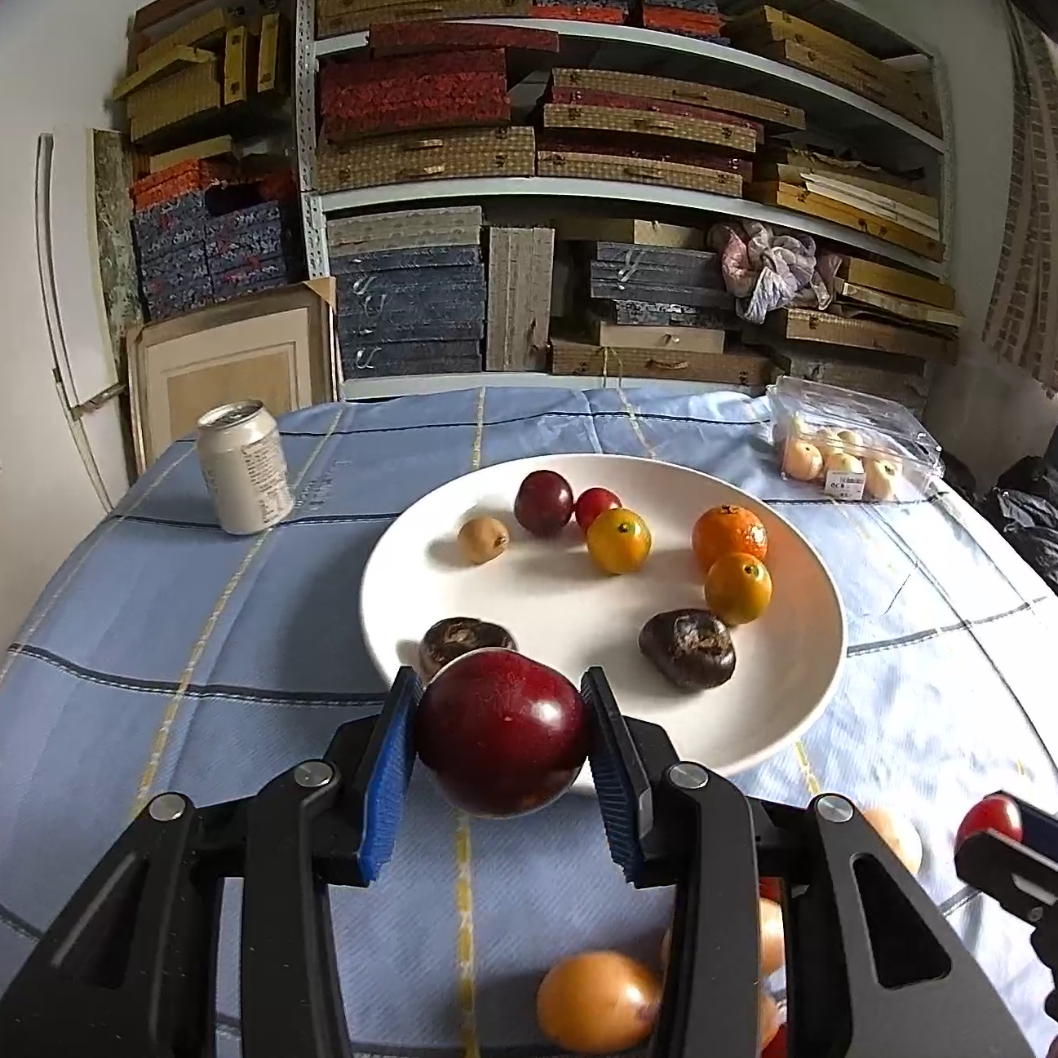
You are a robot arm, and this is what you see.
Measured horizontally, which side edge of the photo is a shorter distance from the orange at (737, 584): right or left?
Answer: right
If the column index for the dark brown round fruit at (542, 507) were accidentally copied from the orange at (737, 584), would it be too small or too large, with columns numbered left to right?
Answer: too large
